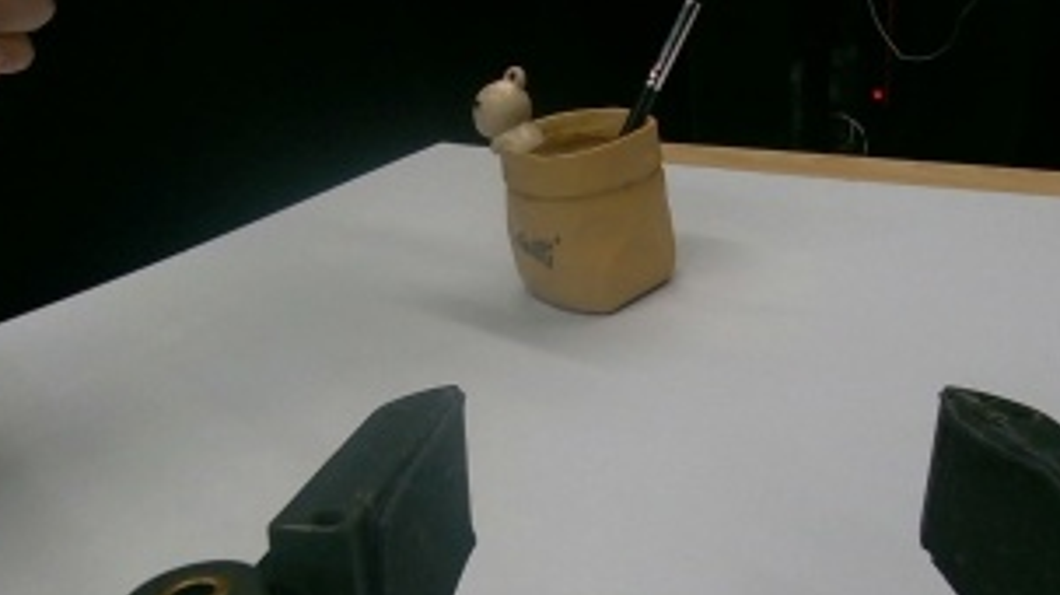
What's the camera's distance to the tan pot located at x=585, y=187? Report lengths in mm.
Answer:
323 mm
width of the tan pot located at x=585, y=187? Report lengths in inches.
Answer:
3.0 in
